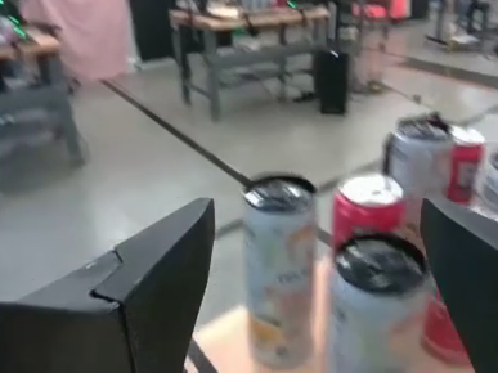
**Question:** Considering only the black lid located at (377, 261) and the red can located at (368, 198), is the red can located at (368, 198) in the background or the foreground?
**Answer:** the background

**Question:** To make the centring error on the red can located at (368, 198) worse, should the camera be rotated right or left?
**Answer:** left

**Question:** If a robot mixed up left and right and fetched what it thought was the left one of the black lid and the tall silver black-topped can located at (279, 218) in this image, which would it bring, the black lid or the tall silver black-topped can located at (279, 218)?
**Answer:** the black lid

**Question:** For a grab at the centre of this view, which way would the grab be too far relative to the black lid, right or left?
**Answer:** left

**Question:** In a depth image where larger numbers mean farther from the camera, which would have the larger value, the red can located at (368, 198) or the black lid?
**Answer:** the red can

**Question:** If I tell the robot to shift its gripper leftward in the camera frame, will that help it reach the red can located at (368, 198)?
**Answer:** no

